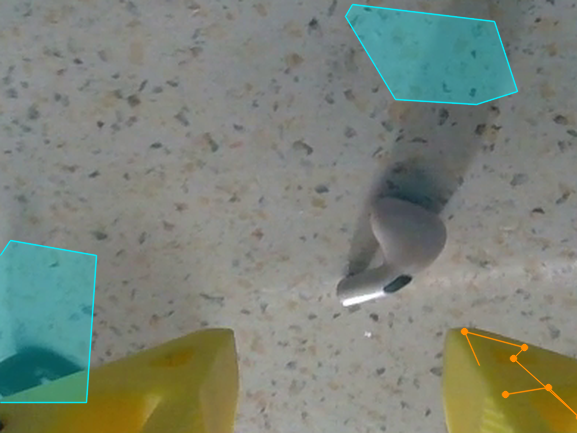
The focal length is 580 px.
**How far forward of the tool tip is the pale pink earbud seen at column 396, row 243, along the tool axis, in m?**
0.03 m

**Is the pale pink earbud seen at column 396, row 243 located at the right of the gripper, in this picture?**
yes

